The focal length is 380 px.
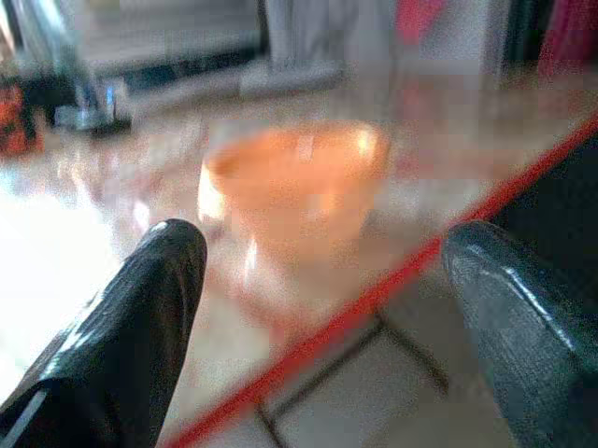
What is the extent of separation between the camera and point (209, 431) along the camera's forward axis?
16.1 cm

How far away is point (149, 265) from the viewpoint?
7.4 centimetres

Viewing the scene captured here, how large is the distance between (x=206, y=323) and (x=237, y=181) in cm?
10.5

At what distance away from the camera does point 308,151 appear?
0.293m

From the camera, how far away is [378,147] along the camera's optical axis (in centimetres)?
25.2

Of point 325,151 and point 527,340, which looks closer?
point 527,340

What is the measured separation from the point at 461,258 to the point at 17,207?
1.472ft

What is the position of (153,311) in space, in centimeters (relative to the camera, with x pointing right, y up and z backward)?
(-2.7, -1.6, -6.8)

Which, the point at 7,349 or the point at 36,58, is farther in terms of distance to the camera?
the point at 36,58

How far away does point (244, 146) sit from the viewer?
0.929ft

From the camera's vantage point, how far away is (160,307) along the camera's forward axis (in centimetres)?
7.1

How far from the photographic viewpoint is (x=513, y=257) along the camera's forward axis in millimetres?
74

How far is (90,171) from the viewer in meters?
0.476

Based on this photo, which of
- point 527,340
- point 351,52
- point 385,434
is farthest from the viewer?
point 351,52

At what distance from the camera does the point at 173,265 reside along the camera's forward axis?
78 mm

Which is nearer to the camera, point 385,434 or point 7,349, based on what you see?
point 7,349

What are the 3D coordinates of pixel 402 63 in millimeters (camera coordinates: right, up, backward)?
(241, 386, -919)

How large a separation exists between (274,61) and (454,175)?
0.642 meters

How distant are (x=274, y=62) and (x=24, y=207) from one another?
2.009 feet

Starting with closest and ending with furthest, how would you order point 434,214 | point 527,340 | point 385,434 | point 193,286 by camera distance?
point 527,340 → point 193,286 → point 434,214 → point 385,434

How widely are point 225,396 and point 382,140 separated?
0.180m

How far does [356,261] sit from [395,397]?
29.48 inches

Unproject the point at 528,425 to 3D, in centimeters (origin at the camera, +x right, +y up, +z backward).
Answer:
(4.0, -3.6, -6.7)
